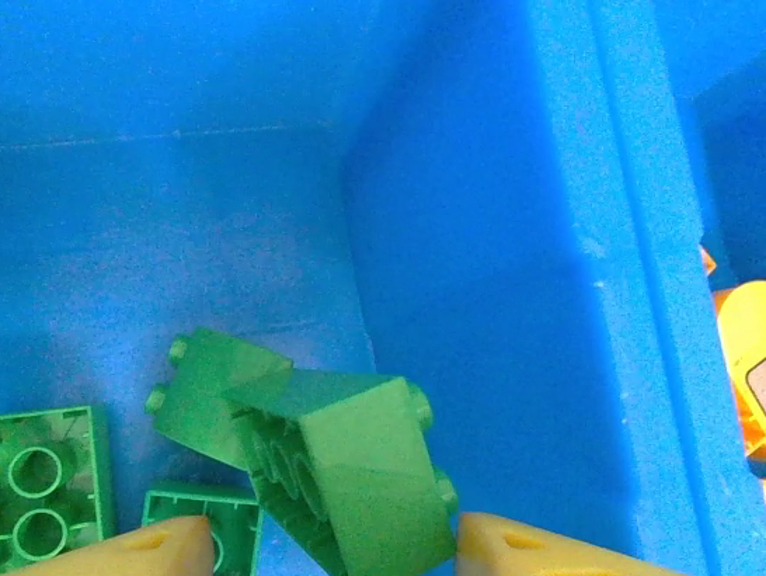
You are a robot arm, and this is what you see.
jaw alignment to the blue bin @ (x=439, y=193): 0.02 meters to the right / 0.05 meters up.
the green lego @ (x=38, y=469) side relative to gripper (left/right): Left.
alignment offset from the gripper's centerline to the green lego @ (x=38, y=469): 0.08 meters to the left / 0.02 meters down.
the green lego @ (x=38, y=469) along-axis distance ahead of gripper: 0.05 meters.
